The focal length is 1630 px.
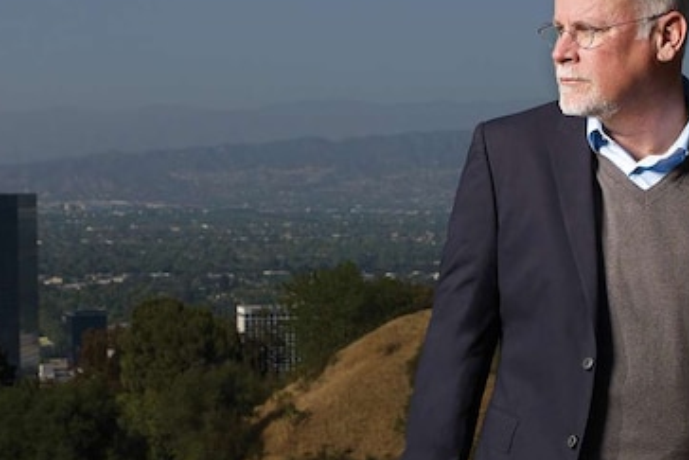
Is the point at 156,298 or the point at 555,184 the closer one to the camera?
the point at 555,184

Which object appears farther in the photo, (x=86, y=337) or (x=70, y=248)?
(x=70, y=248)

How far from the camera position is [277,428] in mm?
53034

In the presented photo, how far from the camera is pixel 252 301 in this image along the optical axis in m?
60.3

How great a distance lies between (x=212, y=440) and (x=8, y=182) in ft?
99.2

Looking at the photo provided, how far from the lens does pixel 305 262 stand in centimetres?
6201

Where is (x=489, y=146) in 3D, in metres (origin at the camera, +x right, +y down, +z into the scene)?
(0.19, -0.11, 2.20)

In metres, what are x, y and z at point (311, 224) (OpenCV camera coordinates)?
(-1.36, -0.23, 67.42)

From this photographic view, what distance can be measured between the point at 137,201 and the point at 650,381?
78.2 m

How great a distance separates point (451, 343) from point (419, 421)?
113 millimetres

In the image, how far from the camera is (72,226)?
78138 millimetres

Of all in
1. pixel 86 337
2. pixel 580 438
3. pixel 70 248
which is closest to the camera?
pixel 580 438

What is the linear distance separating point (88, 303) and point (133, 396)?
11.5 m

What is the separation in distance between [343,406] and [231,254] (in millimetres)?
14887

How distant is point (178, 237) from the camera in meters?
67.4

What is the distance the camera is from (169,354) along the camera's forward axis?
54.6 metres

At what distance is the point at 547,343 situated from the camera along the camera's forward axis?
211 centimetres

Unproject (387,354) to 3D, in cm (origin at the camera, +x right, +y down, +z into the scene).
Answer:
(140, 410, 5346)

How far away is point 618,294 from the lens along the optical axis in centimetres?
213

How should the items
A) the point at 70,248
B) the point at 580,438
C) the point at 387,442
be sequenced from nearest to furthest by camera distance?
the point at 580,438, the point at 387,442, the point at 70,248

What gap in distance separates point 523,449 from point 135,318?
2169 inches

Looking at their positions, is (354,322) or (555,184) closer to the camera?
(555,184)

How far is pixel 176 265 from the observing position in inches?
2499
